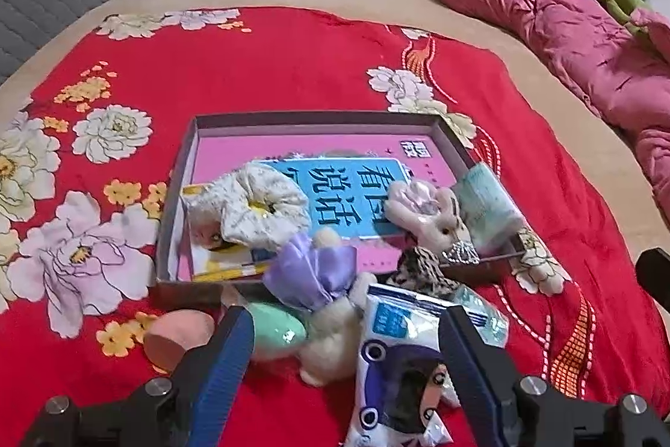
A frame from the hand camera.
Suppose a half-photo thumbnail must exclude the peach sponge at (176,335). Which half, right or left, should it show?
Right

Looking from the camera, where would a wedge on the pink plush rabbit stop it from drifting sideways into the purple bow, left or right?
Left

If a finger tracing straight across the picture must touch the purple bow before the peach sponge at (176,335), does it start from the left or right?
Right

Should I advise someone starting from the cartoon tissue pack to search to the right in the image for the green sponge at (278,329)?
No

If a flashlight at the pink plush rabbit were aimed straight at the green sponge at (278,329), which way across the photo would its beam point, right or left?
Left

